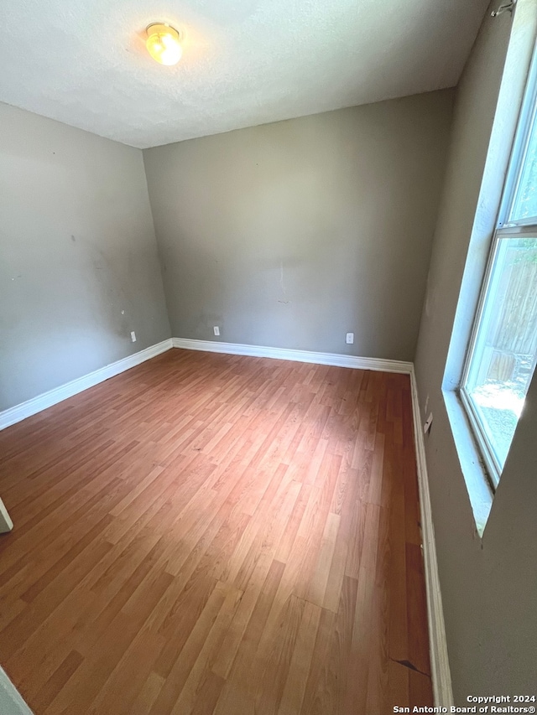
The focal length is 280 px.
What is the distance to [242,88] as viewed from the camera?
80.1 inches

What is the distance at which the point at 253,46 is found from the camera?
5.25 feet

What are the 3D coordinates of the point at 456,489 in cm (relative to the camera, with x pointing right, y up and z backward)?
(67, -47, -101)

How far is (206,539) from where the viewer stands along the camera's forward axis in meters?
1.39

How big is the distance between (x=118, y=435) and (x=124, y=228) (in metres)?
2.31

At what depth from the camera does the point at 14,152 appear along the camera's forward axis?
7.24ft

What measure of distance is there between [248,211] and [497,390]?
2.81 m

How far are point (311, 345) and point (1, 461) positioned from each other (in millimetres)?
2857

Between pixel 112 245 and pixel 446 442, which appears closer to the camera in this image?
pixel 446 442

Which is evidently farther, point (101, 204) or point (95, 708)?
point (101, 204)

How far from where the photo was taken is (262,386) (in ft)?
9.38

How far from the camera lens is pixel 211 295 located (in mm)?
3547

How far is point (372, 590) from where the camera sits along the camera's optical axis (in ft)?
3.78

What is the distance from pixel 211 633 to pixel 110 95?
127 inches

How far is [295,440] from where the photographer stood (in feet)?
6.73

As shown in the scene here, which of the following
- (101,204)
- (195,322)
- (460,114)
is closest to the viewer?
(460,114)

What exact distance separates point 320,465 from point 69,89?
10.1 feet

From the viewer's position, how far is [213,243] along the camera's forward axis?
10.8 ft

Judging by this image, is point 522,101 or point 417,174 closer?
point 522,101

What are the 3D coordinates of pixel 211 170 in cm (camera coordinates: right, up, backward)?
(-61, 201, -302)

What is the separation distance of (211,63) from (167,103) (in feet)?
2.12

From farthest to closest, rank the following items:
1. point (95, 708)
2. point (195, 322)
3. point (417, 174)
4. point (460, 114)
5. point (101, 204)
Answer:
point (195, 322), point (101, 204), point (417, 174), point (460, 114), point (95, 708)

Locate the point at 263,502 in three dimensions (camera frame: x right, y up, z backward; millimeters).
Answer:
(-26, -811, -1570)
